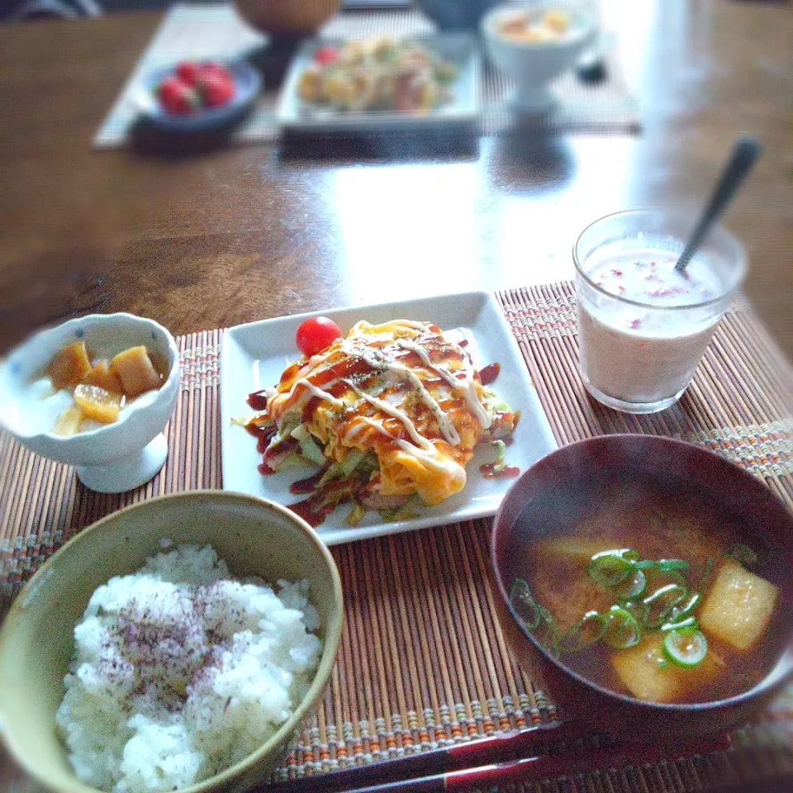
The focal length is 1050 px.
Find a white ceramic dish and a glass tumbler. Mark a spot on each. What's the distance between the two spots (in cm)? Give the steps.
White ceramic dish: at (280, 351), depth ≈ 56.0 cm
Glass tumbler: at (650, 320), depth ≈ 45.7 cm
Difference in the image plane ≈ 17.3 cm
Depth difference = 56.0 − 45.7 = 10.3 cm
Distance = √(difference in the image plane² + depth difference²) = √(17.3² + 10.3²) = 20.1 cm
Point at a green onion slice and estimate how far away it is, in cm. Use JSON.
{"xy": [609, 568], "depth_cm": 41.0}
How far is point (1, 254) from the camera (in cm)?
32.0
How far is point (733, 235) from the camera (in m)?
0.33
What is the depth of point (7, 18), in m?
0.33
